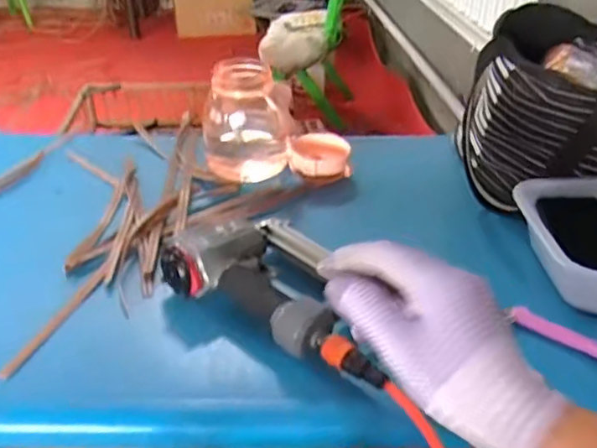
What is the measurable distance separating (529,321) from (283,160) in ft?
1.360

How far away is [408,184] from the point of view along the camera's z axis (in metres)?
0.795

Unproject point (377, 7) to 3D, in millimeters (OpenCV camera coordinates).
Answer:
(324, -886, 2431)

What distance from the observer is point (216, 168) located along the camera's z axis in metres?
0.861

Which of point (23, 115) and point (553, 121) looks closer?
point (553, 121)

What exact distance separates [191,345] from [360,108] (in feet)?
5.580

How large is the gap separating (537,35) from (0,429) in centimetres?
70.1

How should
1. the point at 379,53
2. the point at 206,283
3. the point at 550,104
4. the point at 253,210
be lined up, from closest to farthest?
the point at 206,283 → the point at 550,104 → the point at 253,210 → the point at 379,53

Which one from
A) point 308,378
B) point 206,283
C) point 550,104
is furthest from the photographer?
point 550,104

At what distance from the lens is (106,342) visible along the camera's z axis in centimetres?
58.5

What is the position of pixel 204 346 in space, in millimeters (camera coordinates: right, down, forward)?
(-91, 119, 579)

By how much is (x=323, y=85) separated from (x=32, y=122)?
1.109 meters

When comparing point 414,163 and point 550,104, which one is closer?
point 550,104

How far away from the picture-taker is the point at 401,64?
2.093 metres

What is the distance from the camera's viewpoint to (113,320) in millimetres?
606

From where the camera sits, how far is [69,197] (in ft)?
2.685

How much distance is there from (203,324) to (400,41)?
1699mm

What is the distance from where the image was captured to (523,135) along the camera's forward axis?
722 mm

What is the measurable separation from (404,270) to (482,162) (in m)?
0.514

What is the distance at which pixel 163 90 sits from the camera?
1.756 meters

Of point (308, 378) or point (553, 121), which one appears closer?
point (308, 378)

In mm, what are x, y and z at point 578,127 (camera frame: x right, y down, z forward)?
(313, -108, 658)

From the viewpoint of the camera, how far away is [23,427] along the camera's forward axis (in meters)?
0.508
